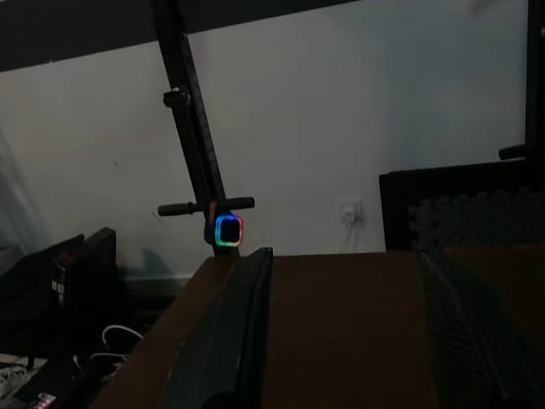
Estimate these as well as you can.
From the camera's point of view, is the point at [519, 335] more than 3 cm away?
yes
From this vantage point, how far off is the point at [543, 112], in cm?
The camera is 97 cm from the point at [543, 112].
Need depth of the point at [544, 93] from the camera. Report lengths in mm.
Approximately 952 mm.
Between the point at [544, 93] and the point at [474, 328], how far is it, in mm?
Around 1093 mm.
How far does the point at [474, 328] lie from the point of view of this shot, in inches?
Maybe 3 in.
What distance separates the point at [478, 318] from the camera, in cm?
The camera is 8 cm from the point at [478, 318].
